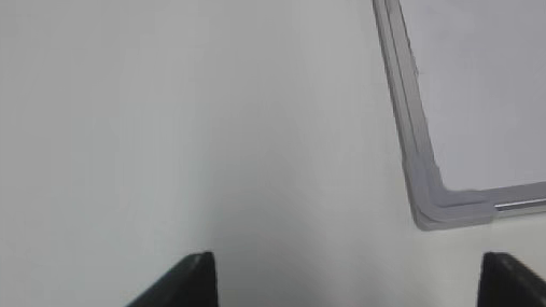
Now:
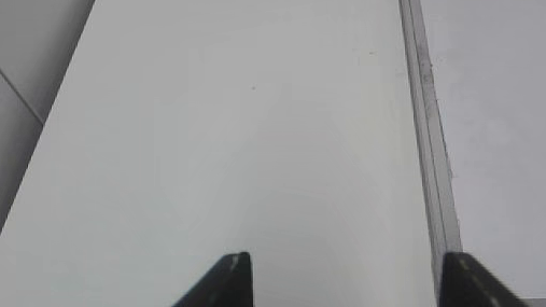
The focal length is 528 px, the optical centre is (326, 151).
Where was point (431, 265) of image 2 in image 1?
[401, 163]
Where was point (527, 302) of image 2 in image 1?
[496, 192]
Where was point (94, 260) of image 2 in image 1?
[56, 195]
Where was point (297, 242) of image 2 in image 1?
[265, 157]
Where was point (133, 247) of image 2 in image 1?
[94, 178]
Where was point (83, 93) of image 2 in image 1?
[12, 17]
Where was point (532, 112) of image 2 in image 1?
out of view
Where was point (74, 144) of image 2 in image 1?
[13, 75]
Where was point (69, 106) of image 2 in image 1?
[0, 33]
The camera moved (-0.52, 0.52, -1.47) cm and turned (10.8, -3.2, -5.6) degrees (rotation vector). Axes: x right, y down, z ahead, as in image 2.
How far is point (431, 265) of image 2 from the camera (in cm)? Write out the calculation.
Match in image 1: (401, 163)
Lens distortion: small
Without the rotation = (401, 163) rotated by (-10.8, 3.2, 5.6) degrees = (427, 274)
Parallax in y = 274 - 265 = 9 px, too small to triangulate
Depth: about 36.6 cm
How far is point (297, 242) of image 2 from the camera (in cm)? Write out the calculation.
Match in image 1: (265, 157)
Lens distortion: small
Without the rotation = (265, 157) rotated by (-10.8, 3.2, 5.6) degrees = (289, 253)
Parallax in y = 253 - 242 = 11 px
Pixels from centre = 253 - 151 = 102 px
Depth = (focal length * move down - pixels from centre * move ahead) / parallax = (528 * 0.52 - 102 * (-1.47)) / 11 = (274.56 - (-149.94)) / 11 = 424.5 / 11 = 38.6 cm
